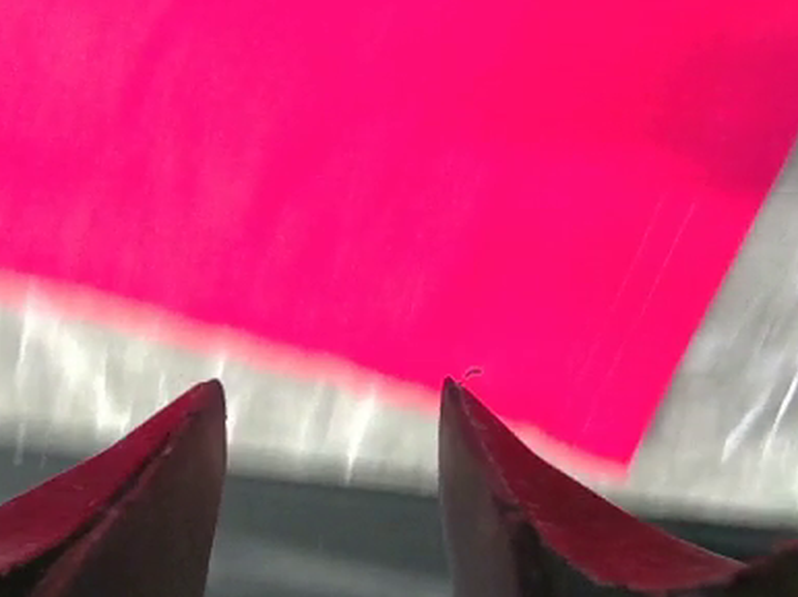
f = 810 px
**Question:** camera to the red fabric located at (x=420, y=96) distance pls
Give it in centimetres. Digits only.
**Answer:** 19.6

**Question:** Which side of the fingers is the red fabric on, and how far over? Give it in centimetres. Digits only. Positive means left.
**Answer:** -2.0

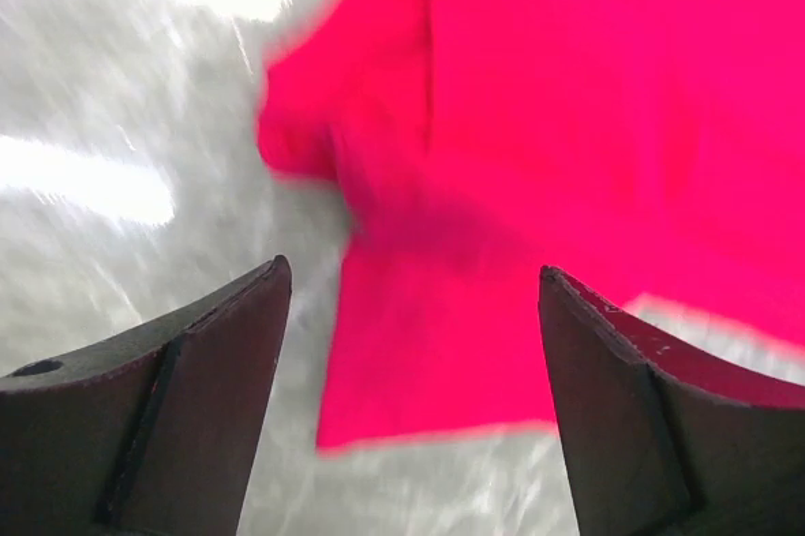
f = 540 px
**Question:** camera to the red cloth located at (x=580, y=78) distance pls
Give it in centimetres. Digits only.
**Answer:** 28.7

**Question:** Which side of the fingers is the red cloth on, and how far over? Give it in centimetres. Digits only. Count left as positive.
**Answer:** -8.2

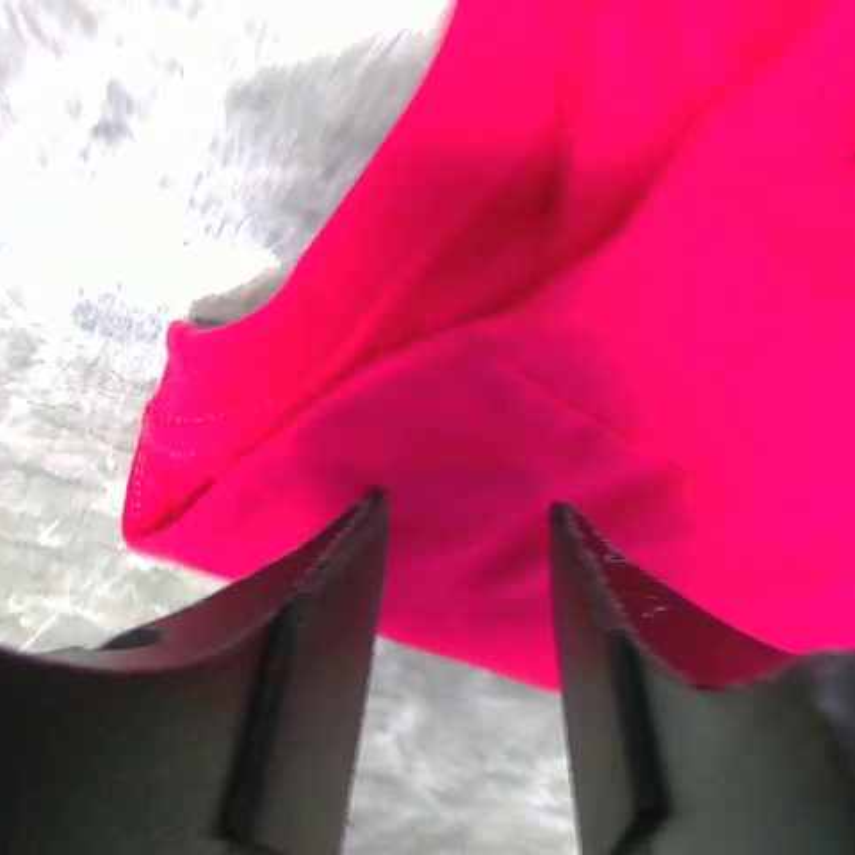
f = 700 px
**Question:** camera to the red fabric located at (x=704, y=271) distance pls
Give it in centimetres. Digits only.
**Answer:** 15.0

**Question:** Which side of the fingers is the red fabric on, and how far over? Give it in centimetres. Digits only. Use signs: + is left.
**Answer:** -5.1

